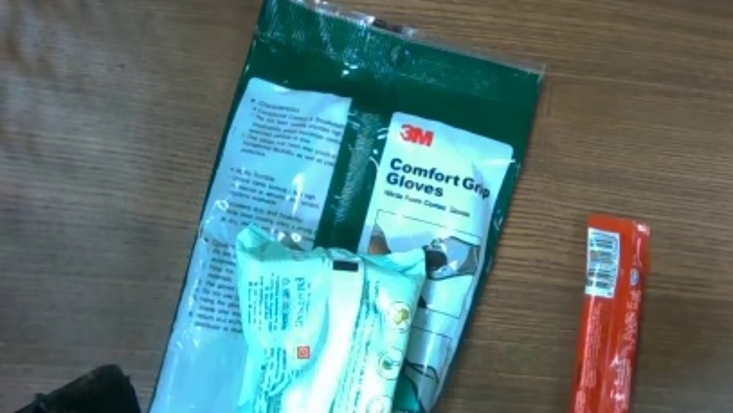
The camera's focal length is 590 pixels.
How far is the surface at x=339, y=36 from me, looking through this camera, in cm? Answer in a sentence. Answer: The distance between the lens and the surface at x=339, y=36 is 28.5 cm.
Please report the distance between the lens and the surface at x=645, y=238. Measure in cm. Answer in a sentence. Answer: The surface at x=645, y=238 has a depth from the camera of 27.9 cm.
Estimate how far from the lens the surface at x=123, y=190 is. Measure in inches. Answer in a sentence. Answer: Seen from the camera, the surface at x=123, y=190 lies at a depth of 11.3 in.
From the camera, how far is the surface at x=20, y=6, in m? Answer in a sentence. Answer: Measured from the camera, the surface at x=20, y=6 is 0.296 m away.
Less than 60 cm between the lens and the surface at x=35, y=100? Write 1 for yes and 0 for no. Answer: 1
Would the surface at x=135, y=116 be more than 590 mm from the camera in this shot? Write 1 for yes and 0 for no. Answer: 0
